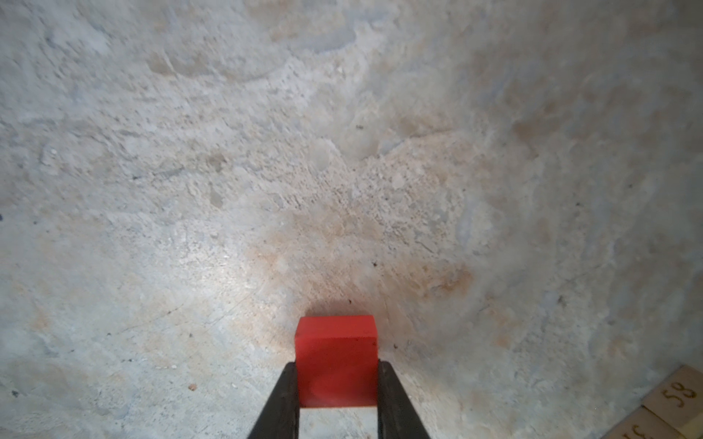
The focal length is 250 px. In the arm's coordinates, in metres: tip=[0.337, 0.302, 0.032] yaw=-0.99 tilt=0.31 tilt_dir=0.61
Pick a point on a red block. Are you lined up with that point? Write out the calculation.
Red block: at (337, 357)
Going straight down, the gripper lands at: (335, 378)
Gap right in the image ≈ 0.000 m
Gap up in the image ≈ 0.012 m
Image right, in the arm's axes = (cos(yaw), sin(yaw)) = (cos(-0.99), sin(-0.99)) = (0.549, -0.836)
Image up, in the arm's axes = (-sin(yaw), cos(yaw)) = (0.836, 0.549)
Move = gap right × image right + gap up × image up = 0.000 × (0.549, -0.836) + 0.012 × (0.836, 0.549) = (0.010, 0.007) m
New position = tip + move = (0.337, 0.302) + (0.010, 0.007) = (0.347, 0.309) m
Distance to move = √(0.010² + 0.007²) = 0.012 m
Lined up (within 0.02 m)? 0.012 < 0.02, so yes
